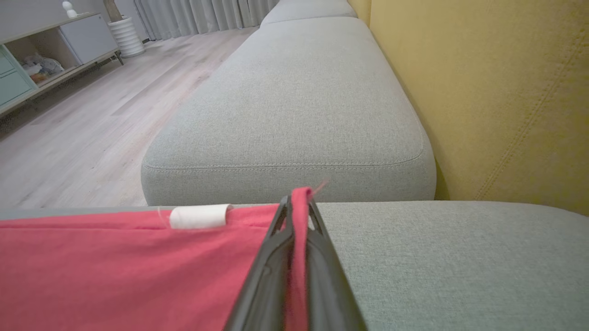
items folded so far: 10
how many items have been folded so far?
10 items have been folded so far.
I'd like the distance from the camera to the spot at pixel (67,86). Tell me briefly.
Its depth is about 203.4 cm.
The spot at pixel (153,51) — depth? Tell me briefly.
255.3 cm or so.
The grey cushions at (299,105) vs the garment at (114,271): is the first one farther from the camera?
Yes
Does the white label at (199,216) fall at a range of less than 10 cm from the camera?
No
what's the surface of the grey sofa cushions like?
they have a fine, woven-looking texture with a stitched seam along the edge.
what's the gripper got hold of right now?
it's pinching the edge of a pinkish-red piece of fabric.
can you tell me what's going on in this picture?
a gripper is holding some pinkish-red cloth over a grey and yellow sofa, with a wood-look floor and a cabinet in the background.
